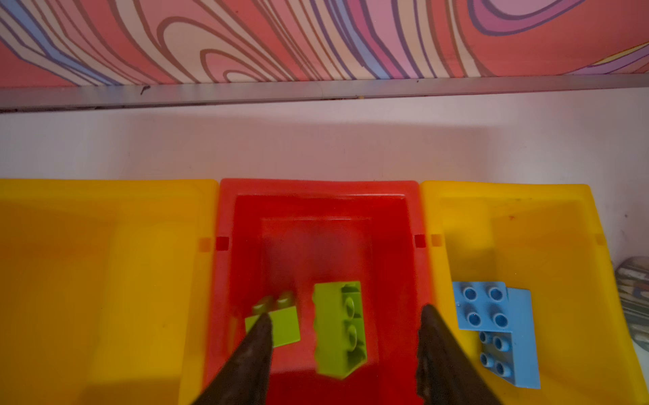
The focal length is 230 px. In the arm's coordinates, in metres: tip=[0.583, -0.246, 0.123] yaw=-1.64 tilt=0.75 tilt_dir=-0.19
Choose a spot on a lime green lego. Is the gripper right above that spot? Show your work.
Lime green lego: pixel (338, 329)
Where the gripper would land: (310, 299)
Gap right in the picture: about 0.015 m
Gap up in the picture: about -0.011 m
Picture right, in the arm's axes = (cos(yaw), sin(yaw)) = (cos(-1.64), sin(-1.64)) = (-0.069, -0.998)
Picture up, in the arm's axes = (-sin(yaw), cos(yaw)) = (0.998, -0.069)
Move = gap right * picture right + gap up * picture up = 0.015 * (-0.069, -0.998) + (-0.011) * (0.998, -0.069) = (-0.012, -0.014) m
Goal = tip + move = (0.583, -0.246) + (-0.012, -0.014) = (0.571, -0.260) m
Length of the move = sqrt((-0.012)^2 + (-0.014)^2) = 0.018 m
Lined up (within 0.02 m)? 0.018 < 0.02, so yes
